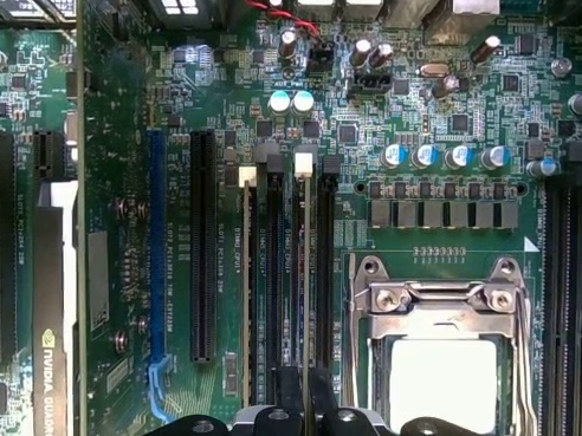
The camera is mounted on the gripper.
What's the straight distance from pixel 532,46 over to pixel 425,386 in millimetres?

approximately 144 mm

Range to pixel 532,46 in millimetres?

approximately 196 mm

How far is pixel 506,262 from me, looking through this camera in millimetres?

approximately 194 mm

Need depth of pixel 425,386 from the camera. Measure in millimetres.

approximately 184 mm

